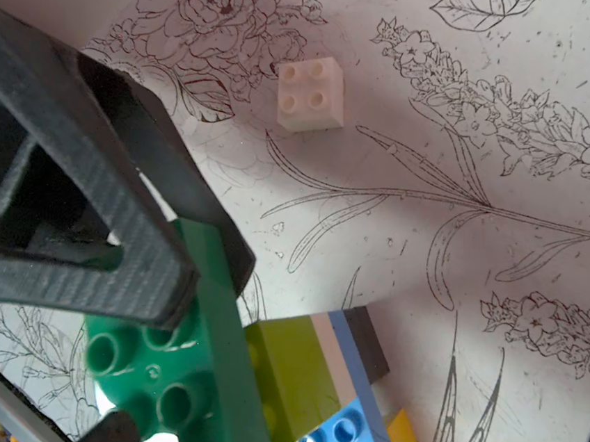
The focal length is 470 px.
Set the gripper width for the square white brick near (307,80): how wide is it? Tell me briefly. The real width of the square white brick near (307,80) is roughly 3.5 cm.
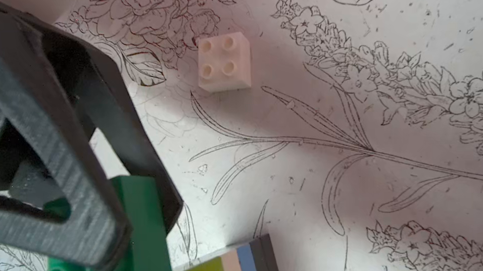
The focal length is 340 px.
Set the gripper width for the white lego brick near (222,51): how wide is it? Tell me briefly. The real width of the white lego brick near (222,51) is roughly 3.6 cm.
